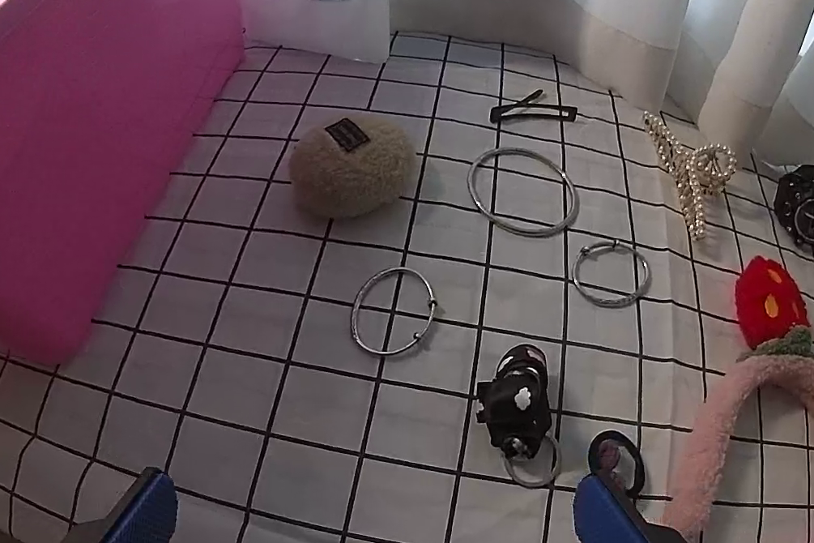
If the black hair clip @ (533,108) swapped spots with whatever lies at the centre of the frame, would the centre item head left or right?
right
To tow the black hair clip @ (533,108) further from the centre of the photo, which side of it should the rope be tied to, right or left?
right
